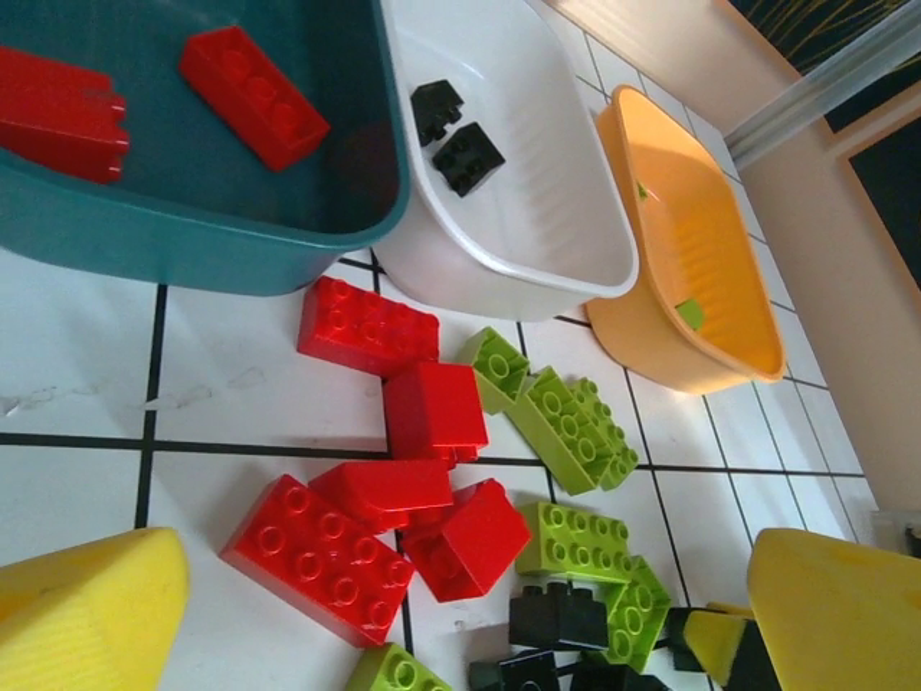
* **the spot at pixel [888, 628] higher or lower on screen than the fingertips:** lower
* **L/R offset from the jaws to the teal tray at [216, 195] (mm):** left by 110
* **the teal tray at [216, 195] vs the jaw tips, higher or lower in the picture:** higher
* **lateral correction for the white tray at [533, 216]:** right
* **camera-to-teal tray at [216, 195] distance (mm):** 252
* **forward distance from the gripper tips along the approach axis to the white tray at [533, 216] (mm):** 329
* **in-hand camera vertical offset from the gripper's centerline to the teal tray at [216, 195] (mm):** up by 21
